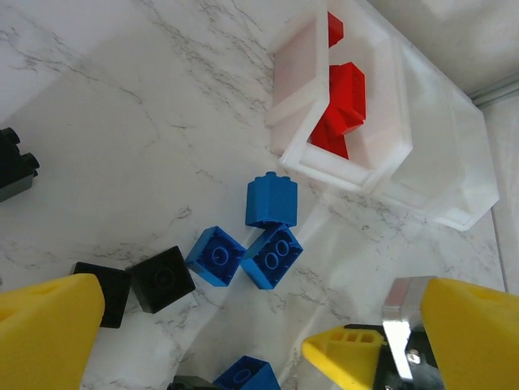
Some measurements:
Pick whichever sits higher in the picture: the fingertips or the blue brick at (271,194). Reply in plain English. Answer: The blue brick at (271,194) is higher in the picture.
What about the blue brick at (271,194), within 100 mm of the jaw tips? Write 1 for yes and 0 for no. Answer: 0
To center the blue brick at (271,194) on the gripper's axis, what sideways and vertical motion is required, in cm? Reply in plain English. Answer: To center the blue brick at (271,194) on the tool axis, the gripper moves 0.7 cm to the right and 5.4 cm down.
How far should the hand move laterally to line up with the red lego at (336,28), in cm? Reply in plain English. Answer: The lateral shift required before the jaws line up with the red lego at (336,28) is 7.0 cm to the right.
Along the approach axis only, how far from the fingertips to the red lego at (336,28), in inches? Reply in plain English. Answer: The gripper's remaining advance to be level with the red lego at (336,28) is 11.2 in.
